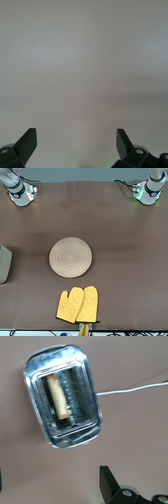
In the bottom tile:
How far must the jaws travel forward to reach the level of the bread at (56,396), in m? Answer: Around 0.226 m forward.
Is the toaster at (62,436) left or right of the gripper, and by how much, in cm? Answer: 1.6 cm right, roughly.
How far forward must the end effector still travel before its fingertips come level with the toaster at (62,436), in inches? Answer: 9.9 in from the fingertips.
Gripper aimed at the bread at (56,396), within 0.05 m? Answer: No.
